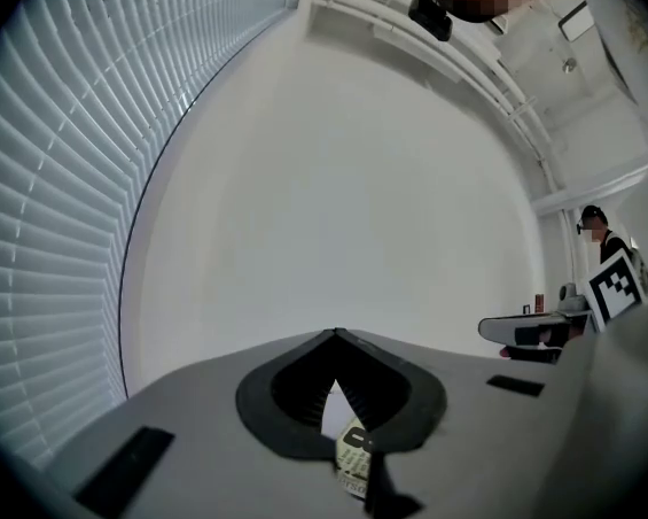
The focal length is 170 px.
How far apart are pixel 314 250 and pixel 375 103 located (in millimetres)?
850

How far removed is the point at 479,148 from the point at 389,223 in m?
1.27

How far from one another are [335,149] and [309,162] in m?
0.13

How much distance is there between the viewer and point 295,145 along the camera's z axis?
1.814ft

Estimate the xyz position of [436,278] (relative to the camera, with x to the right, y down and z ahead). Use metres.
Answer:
(0.460, 0.083, 0.635)

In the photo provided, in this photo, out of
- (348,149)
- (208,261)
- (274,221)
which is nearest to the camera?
(208,261)

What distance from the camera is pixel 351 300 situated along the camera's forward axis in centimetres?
54.7

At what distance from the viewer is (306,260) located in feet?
1.73

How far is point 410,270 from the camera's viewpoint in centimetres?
60.7

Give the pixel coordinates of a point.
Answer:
(335, 334)

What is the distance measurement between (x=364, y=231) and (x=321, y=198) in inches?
7.24

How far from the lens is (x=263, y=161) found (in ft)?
1.71

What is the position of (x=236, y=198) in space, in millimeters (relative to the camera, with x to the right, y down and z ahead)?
(-273, -188, 489)

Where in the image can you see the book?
(356, 461)

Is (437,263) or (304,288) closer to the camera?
(304,288)

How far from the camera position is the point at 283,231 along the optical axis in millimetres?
518

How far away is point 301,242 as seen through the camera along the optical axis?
52.7 centimetres

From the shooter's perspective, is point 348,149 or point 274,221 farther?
point 348,149

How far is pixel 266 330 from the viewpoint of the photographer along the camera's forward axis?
48.2 centimetres
